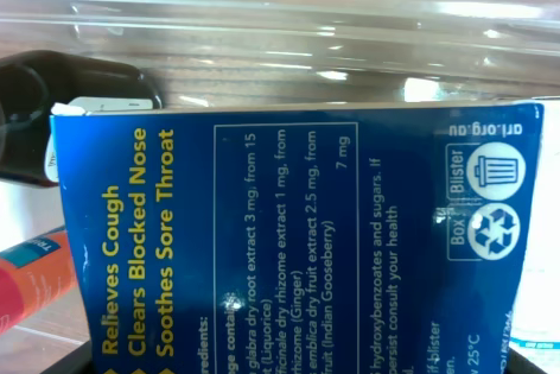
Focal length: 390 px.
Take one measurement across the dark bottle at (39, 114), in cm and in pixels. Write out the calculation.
Actual span ≈ 4.9 cm
Edges: (39, 51), (39, 185)
Span in the image = 185 - 51 = 134 px
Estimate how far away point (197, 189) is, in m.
0.061
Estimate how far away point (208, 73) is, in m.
0.188
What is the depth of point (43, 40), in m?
0.200
